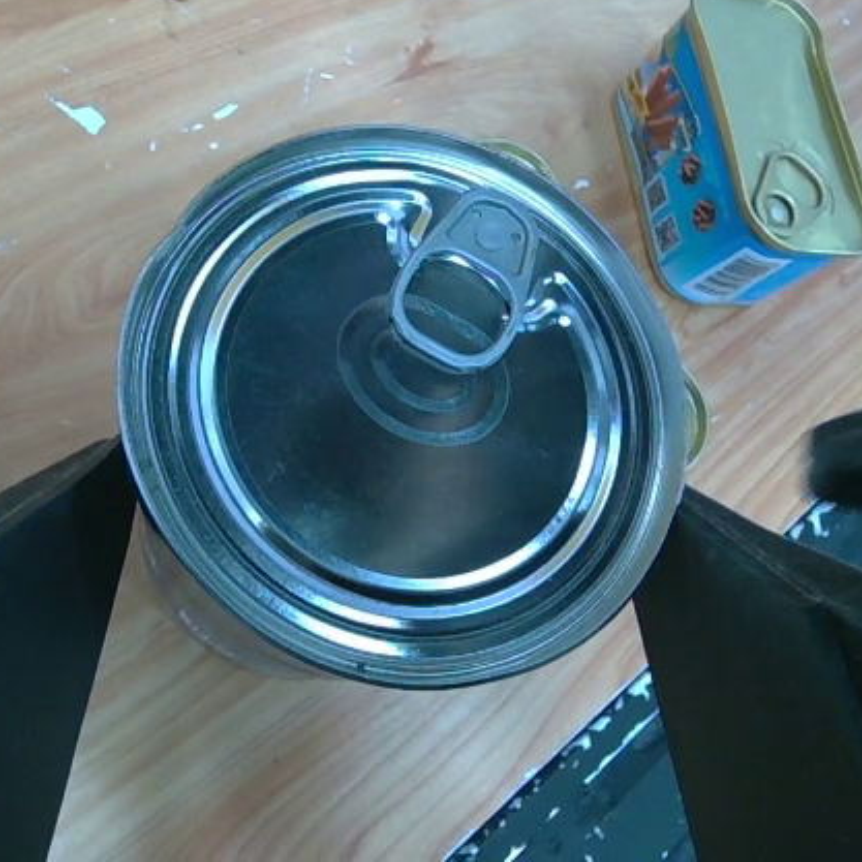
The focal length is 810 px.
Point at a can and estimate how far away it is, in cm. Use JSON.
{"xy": [745, 168], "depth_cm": 24.8}
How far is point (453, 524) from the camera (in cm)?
11.2
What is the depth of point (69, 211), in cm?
22.5
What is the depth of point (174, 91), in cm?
24.8
